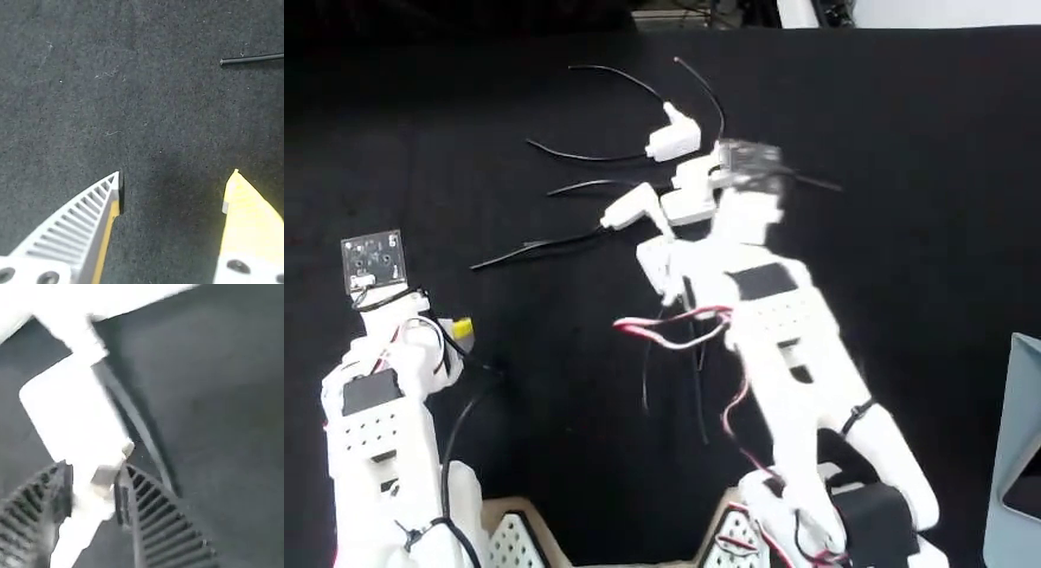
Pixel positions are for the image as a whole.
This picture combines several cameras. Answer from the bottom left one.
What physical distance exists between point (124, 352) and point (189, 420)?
4.2 centimetres

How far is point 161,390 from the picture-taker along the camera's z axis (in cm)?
17.7

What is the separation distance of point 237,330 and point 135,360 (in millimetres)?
45

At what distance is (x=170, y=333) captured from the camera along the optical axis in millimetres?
176

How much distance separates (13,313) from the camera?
0.528ft

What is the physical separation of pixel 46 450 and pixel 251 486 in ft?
0.304

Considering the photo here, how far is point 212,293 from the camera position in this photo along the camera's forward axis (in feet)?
0.568

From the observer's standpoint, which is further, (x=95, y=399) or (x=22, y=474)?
(x=22, y=474)

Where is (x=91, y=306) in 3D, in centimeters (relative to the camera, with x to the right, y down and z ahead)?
(-2.1, -5.0, 16.7)

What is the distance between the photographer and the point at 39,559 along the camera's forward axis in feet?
0.296

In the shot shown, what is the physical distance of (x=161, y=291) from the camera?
16.9cm

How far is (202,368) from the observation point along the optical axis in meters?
0.174

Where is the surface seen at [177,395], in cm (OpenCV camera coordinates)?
(1.6, -1.3, 17.6)

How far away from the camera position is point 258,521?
170 mm

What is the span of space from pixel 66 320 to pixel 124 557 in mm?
106

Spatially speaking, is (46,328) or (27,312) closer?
(27,312)
